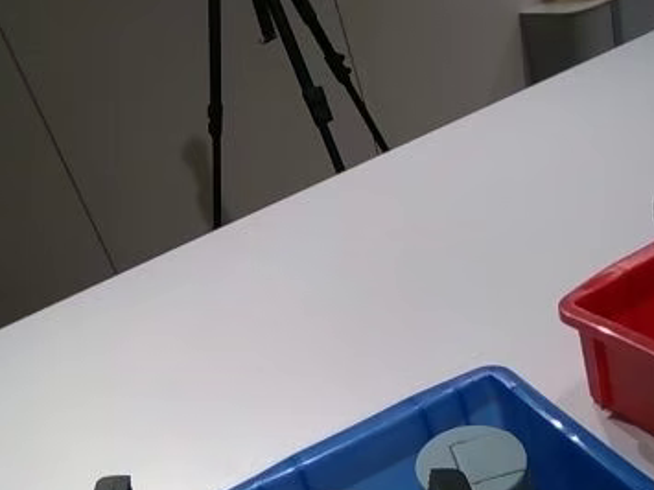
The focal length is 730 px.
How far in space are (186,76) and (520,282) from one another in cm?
159.7

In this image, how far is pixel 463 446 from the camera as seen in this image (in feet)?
1.068

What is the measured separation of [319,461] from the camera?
1.237 ft

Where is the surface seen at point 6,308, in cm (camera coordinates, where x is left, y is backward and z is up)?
(94.0, -203.4, -18.3)

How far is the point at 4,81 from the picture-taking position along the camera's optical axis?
1.835 meters

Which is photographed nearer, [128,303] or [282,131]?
[128,303]

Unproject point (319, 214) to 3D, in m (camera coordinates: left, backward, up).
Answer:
(0.010, -0.849, 0.034)

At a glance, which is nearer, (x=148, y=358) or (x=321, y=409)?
(x=321, y=409)

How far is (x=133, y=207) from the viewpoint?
2074 millimetres

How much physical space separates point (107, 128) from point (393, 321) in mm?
1561

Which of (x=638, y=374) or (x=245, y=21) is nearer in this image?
(x=638, y=374)

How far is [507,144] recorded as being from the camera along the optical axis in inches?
34.47

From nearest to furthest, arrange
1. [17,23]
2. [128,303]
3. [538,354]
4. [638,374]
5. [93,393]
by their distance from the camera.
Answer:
[638,374]
[538,354]
[93,393]
[128,303]
[17,23]

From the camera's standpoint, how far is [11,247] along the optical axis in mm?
1983

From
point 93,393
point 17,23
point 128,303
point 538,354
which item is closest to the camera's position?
point 538,354

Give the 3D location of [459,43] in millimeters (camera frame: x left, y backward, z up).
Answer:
(-398, -2320, 610)

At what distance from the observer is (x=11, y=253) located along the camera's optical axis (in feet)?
6.518

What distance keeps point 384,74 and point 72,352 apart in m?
1.697

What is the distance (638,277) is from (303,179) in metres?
1.818

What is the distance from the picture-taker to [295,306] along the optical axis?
67.0 cm

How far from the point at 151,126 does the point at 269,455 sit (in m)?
1.657

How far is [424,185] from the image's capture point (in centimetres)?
83.8

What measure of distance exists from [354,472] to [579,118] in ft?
2.066
